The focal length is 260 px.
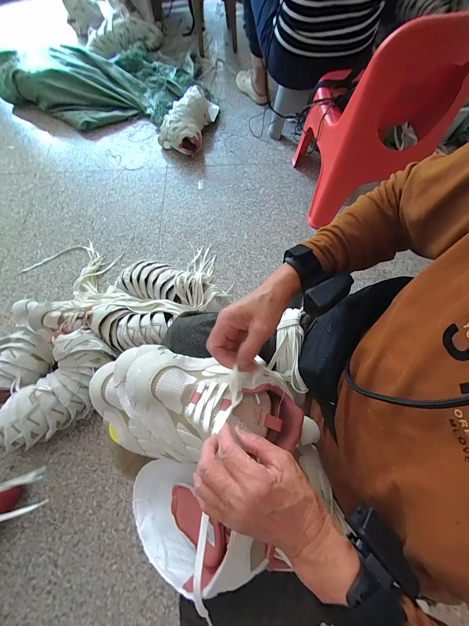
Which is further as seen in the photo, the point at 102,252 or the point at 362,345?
the point at 102,252

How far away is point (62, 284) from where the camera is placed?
3.285 ft

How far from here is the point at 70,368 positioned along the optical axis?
73.2 centimetres

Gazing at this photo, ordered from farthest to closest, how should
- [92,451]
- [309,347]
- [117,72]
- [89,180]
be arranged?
1. [117,72]
2. [89,180]
3. [92,451]
4. [309,347]

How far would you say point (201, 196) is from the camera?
1.115 m

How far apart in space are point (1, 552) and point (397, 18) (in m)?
2.419

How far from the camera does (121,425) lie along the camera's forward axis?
0.411 metres

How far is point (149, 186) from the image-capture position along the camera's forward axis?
1154 millimetres

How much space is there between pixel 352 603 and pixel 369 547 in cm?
5.0

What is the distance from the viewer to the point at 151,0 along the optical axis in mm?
1478

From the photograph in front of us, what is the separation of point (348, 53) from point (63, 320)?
50.44 inches

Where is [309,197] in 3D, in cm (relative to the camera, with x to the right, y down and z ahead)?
(31.7, -48.5, 109.2)

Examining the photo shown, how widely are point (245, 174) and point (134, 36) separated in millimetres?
1137

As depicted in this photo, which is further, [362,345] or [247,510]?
[362,345]

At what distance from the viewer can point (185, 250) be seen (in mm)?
1038

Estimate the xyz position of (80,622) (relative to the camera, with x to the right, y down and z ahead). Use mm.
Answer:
(-387, 776, 652)

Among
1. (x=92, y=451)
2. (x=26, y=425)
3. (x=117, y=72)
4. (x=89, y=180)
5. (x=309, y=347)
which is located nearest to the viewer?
(x=309, y=347)

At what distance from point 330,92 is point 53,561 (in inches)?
61.50

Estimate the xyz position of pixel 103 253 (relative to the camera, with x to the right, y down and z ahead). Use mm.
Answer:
(-522, -236, 1037)

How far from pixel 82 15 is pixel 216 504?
7.800 feet

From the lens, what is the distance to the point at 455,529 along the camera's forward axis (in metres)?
0.192

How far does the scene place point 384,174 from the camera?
83.8cm

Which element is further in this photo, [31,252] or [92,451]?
[31,252]
